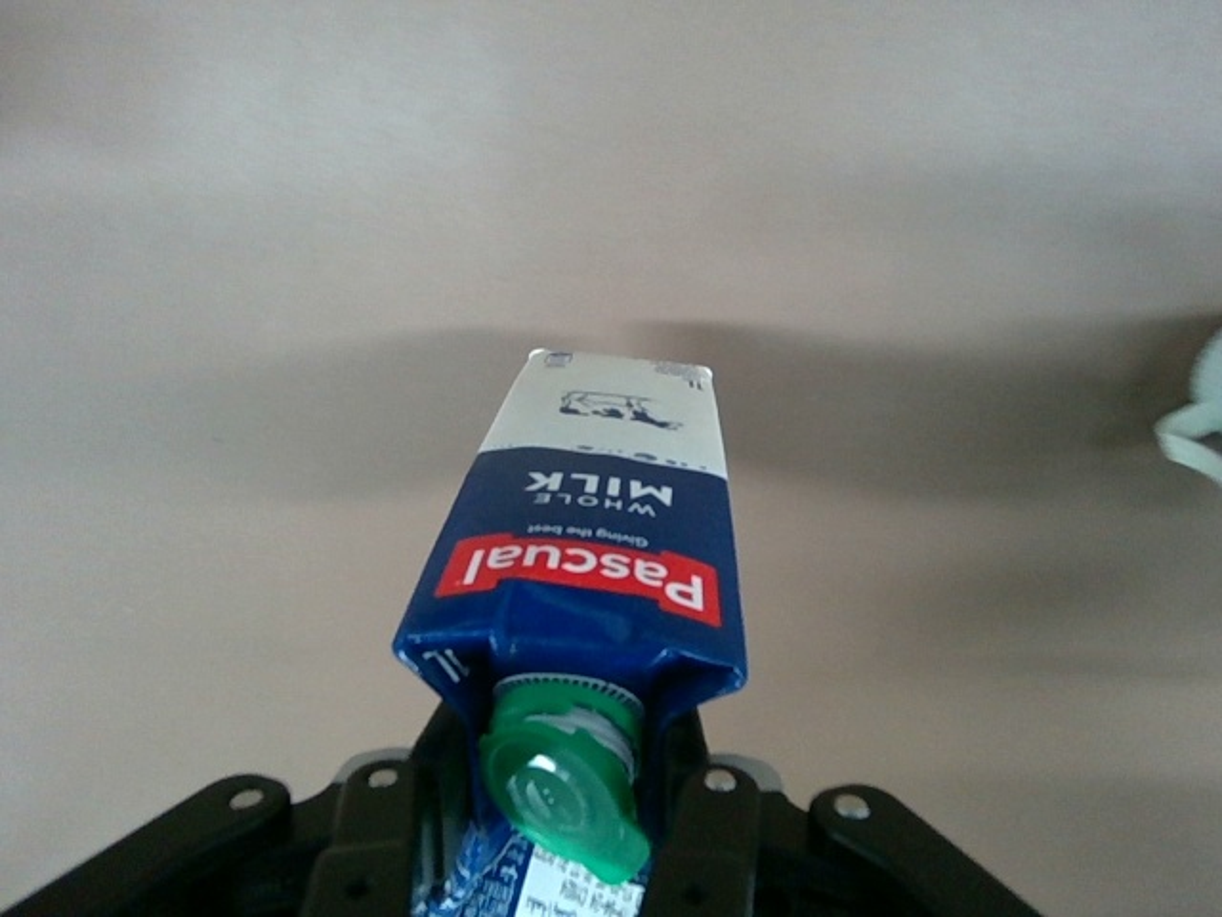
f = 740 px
Operator: I'm wondering whether the green cap is less wide than 10 millimeters. Return JSON.
Robot: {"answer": false}
Operator: distance from camera to the green cap? [millimetres] Return JSON.
Robot: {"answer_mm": 129}
